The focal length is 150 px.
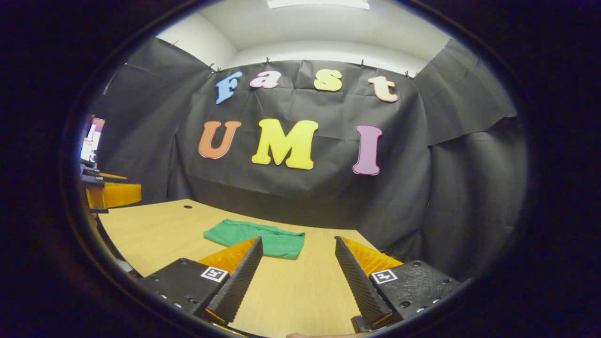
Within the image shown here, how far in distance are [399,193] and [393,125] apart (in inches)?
18.37

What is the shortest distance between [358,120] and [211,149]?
932 mm

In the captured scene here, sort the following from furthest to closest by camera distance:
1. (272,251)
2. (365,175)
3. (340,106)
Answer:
(340,106)
(365,175)
(272,251)

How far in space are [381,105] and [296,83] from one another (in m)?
0.613

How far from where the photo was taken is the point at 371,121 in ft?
2.626

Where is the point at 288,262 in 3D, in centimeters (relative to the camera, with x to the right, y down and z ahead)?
(-3.9, 32.0, 40.6)

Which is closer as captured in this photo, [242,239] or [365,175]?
[242,239]

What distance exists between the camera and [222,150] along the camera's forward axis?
83.4cm

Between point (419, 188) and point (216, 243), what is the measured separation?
104.8cm

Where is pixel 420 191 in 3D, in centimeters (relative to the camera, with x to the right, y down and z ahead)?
(70.7, 12.3, 69.0)

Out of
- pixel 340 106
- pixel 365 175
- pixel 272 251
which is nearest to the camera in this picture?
pixel 272 251

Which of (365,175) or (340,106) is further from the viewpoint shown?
(340,106)

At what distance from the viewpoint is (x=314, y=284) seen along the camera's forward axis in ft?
0.984

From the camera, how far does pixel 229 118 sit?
0.875 m

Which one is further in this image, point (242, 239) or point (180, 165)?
point (180, 165)

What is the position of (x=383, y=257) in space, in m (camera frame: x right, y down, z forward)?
(0.064, 0.075, 0.088)

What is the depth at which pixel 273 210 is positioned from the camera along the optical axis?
80.4 cm

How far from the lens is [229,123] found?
2.848 feet

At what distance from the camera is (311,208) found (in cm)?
79.7

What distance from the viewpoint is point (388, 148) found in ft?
2.489

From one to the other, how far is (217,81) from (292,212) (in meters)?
1.329

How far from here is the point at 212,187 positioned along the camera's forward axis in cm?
80.2

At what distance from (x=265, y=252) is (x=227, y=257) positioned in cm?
41.3
